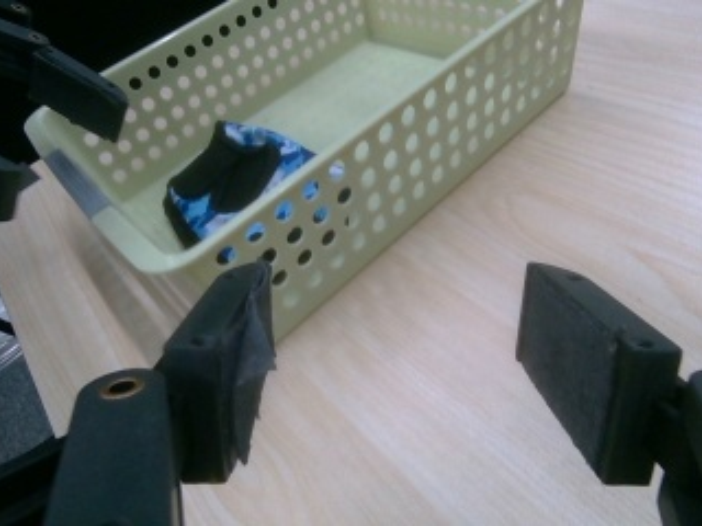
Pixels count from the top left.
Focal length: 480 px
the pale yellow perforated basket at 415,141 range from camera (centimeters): 23
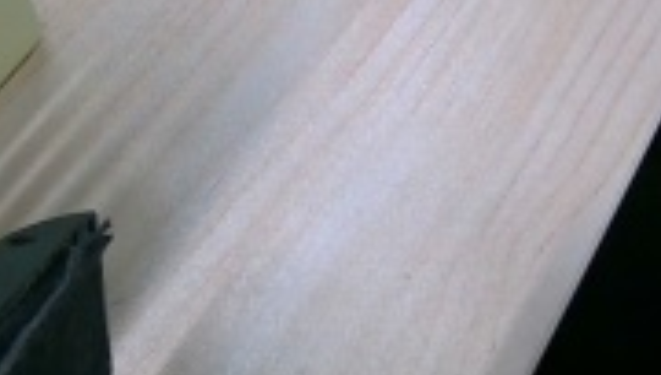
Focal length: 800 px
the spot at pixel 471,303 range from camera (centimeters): 12
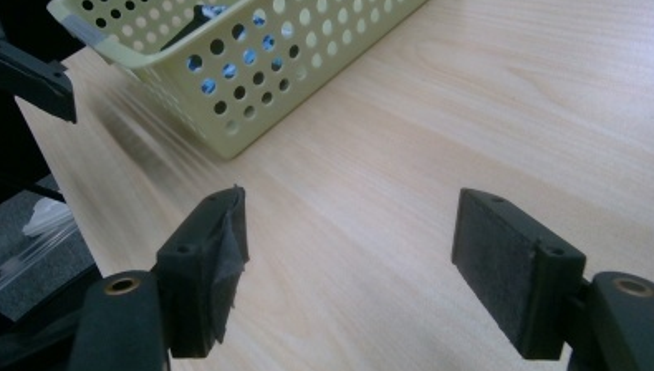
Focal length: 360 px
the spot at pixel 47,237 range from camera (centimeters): 120
